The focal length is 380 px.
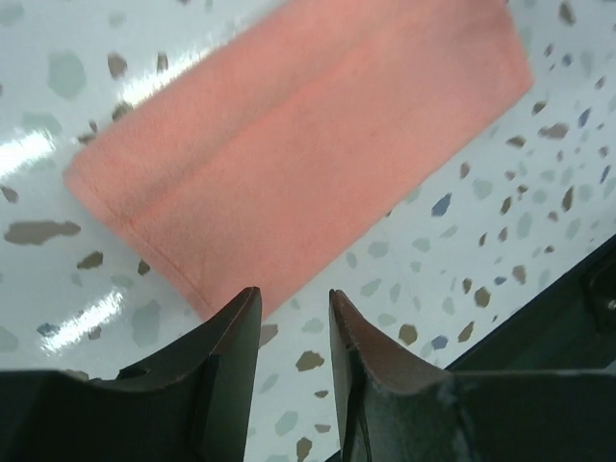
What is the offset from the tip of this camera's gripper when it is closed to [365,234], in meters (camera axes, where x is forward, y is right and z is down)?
(0.099, 0.042, -0.024)

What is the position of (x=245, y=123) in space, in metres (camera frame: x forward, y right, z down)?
(0.182, -0.033, -0.054)

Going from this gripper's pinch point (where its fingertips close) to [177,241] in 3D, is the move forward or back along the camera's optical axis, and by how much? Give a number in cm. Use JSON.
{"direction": "forward", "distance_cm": 3.2}

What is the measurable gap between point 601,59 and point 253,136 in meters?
0.288

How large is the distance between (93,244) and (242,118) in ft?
0.329

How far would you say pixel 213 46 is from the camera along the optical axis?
19.2 cm

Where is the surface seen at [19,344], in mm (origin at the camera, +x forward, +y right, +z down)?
(189, -150, 56)

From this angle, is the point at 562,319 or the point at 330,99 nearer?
the point at 330,99

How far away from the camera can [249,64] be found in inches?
6.91

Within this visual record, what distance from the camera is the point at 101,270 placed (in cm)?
19.5

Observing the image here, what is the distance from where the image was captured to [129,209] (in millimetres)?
166

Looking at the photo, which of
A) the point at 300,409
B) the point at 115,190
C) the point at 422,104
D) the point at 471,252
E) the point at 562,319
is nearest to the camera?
the point at 115,190

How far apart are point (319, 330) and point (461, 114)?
0.166m

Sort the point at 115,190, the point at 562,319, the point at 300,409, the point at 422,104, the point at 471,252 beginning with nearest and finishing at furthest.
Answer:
the point at 115,190 → the point at 422,104 → the point at 300,409 → the point at 471,252 → the point at 562,319

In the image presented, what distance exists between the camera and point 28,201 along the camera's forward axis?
0.178 meters

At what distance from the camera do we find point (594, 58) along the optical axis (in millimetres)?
287

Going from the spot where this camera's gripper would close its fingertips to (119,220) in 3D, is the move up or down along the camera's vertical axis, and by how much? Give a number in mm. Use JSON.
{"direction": "up", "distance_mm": 30}

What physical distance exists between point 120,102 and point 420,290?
0.725 feet

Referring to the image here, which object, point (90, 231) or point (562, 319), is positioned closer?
point (90, 231)

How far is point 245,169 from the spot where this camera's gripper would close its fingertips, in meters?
0.074

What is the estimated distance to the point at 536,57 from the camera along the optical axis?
26.7 centimetres

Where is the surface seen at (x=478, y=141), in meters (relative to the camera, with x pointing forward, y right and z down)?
(0.264, 0.116, -0.066)

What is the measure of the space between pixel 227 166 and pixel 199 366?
12.5cm

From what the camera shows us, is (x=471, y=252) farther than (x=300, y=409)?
Yes

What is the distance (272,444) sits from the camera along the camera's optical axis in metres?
0.255

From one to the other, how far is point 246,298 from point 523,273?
26.6cm

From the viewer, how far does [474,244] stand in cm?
28.2
